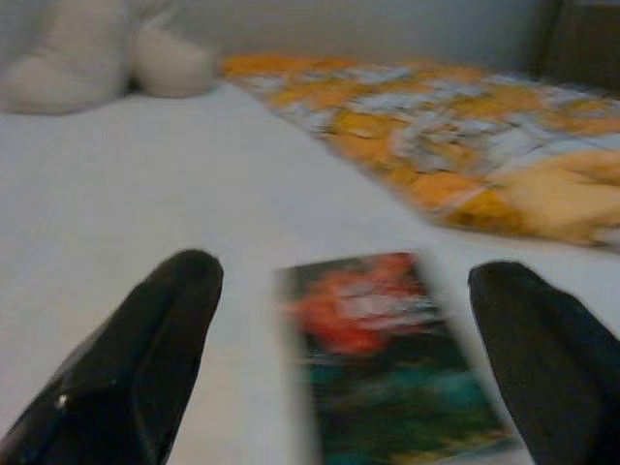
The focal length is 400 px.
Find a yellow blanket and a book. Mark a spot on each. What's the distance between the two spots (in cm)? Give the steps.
Yellow blanket: at (489, 152), depth ≈ 61.4 cm
Book: at (399, 399), depth ≈ 26.3 cm
Difference across the image ≈ 32.4 cm
Depth difference = 61.4 − 26.3 = 35.1 cm
Distance = √(difference across the image² + depth difference²) = √(32.4² + 35.1²) = 47.8 cm
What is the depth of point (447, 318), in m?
0.318
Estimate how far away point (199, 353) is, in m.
0.091
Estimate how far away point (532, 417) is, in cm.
7.7
